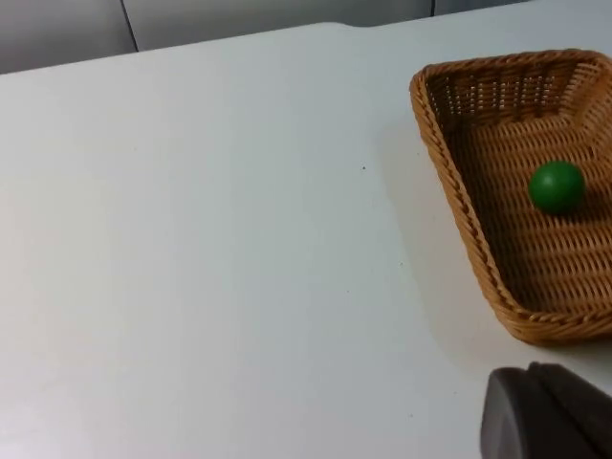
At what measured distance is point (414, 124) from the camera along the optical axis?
61.2 cm

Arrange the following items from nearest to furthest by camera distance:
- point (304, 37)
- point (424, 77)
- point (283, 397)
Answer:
point (283, 397) → point (424, 77) → point (304, 37)

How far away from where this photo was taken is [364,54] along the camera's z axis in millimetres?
705

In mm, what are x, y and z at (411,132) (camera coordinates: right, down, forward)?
(105, -111, 604)

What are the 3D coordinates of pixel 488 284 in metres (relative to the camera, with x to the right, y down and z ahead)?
(0.126, 0.032, 0.417)

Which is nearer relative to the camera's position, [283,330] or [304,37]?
[283,330]

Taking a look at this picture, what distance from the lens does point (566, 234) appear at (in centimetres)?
49.5

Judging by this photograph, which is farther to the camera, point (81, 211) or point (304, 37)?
point (304, 37)

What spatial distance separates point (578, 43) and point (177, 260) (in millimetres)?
528

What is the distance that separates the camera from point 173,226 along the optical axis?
1.762 feet

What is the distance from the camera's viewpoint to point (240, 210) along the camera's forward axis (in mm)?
545

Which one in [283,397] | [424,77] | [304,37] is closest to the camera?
[283,397]

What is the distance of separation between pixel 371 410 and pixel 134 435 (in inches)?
6.52

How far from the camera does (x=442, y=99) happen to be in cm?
57.0

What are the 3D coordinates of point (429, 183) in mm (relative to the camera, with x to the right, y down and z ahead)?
(113, -54, 553)

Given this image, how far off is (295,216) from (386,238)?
0.09 metres

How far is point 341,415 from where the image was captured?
411 mm

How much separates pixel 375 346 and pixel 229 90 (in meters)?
0.37

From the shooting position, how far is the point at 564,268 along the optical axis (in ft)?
1.55

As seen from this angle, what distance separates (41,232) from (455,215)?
14.53 inches

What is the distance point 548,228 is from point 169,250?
0.33 meters

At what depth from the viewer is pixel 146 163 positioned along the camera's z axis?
598 millimetres
